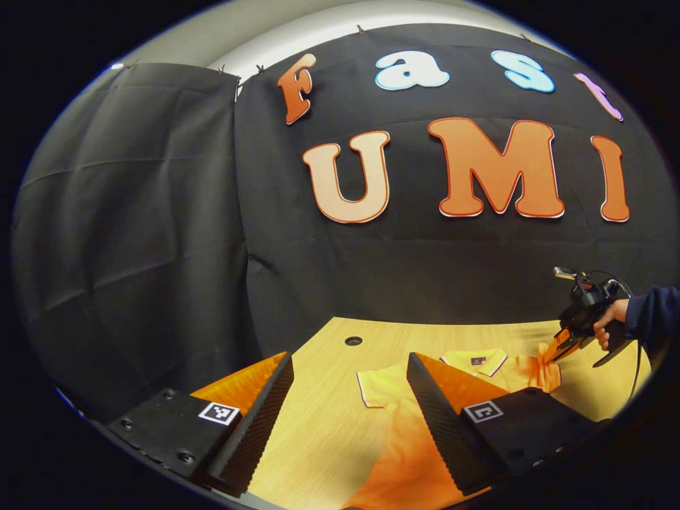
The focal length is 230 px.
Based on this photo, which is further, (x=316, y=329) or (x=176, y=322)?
(x=316, y=329)

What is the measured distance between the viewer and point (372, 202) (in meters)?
0.67

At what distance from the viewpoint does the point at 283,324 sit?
35.12 inches

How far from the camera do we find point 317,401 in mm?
365

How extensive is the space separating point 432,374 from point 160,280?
79.6 centimetres

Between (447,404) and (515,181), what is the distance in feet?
2.12

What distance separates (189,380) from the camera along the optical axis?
1.859ft

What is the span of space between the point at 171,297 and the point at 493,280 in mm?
1043

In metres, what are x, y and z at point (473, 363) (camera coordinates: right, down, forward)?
(0.321, 0.297, 0.418)

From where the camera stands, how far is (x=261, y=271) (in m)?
0.87

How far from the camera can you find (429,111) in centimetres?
50.3

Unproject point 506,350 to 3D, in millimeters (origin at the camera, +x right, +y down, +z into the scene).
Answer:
(428, 279, 418)

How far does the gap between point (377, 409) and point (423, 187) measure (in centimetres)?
63.4

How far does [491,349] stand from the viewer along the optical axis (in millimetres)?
445

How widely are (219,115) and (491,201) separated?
1.17m

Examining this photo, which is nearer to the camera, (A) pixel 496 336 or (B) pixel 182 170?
(A) pixel 496 336

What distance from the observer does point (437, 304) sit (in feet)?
2.23

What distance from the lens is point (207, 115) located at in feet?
2.32

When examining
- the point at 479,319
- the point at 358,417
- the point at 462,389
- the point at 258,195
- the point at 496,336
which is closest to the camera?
the point at 462,389

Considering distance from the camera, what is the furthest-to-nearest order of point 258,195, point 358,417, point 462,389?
point 258,195, point 358,417, point 462,389

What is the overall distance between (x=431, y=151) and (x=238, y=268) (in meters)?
0.82

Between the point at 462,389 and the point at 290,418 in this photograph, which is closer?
the point at 462,389

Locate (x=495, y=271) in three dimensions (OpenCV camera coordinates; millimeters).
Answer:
(473, 54, 572)
